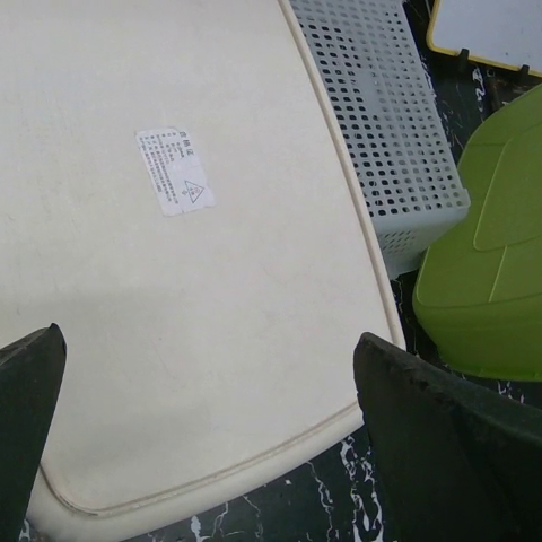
Prompt: What distance is the small sticker at (166, 147) from the robot's fingertips? Write numbers in words.
Response: fourteen centimetres

Prompt: For the large container at (130, 191), what's the left/right correction for the gripper? Write numbers in words.
Response: left: four centimetres

Prompt: Is the large container at (130, 191) beyond where the jaws end up after a 6 centimetres advance along their pointing direction? True or false?
Response: true

